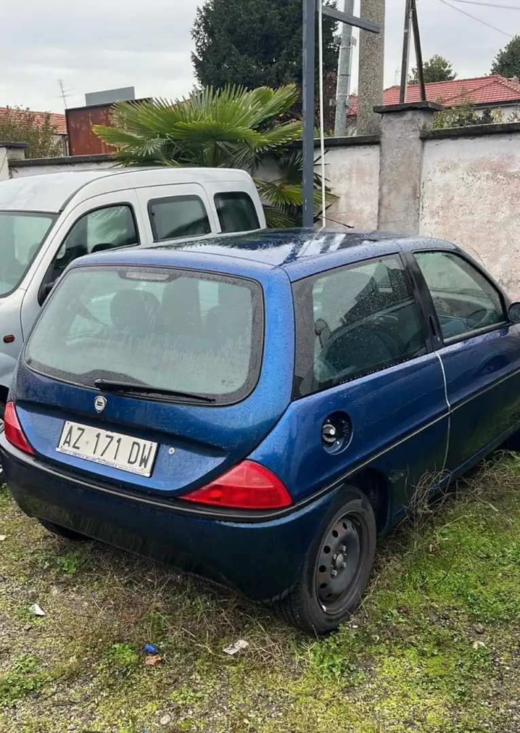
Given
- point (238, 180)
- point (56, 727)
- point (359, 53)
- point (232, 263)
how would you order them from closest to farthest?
point (56, 727)
point (232, 263)
point (238, 180)
point (359, 53)

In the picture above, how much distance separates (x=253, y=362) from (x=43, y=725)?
1503 mm

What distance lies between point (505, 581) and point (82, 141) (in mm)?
13112

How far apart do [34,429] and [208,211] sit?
11.5ft

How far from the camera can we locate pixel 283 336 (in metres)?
2.61

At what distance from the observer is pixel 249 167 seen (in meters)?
8.72

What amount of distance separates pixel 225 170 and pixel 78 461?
14.1 feet

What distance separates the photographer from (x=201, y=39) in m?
32.2

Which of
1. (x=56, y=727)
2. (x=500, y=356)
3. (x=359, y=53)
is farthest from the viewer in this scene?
(x=359, y=53)

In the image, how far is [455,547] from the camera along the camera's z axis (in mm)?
3531

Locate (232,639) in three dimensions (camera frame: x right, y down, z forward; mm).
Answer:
(-115, 1154, 2854)

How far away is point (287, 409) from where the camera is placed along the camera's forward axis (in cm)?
251

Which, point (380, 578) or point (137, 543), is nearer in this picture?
point (137, 543)

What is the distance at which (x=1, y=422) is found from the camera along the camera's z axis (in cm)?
414

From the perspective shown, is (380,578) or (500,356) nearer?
(380,578)

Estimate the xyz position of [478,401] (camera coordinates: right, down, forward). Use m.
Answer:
(1.23, 0.20, 3.81)

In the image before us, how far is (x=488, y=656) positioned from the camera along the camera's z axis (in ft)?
9.01

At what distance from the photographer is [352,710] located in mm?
2465

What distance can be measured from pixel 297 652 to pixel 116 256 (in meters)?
1.92

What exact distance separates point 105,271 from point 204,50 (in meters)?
32.7

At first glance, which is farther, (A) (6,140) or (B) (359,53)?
(A) (6,140)

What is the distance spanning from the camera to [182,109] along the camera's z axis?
8344mm

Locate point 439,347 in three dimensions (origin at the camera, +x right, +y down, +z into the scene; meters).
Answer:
(0.94, -0.10, 3.53)
